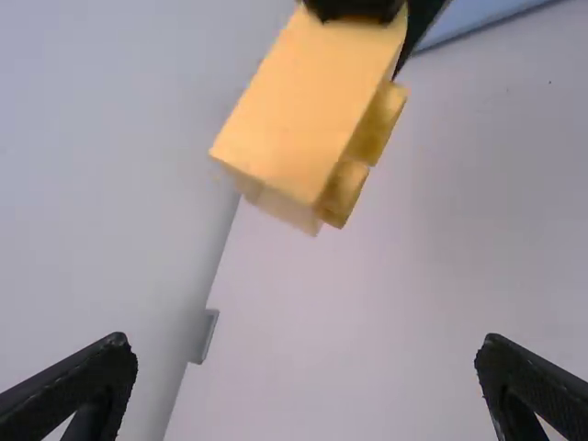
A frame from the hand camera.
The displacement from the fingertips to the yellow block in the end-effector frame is 0.1 inches to the right, 2.5 inches up and 0.5 inches back.
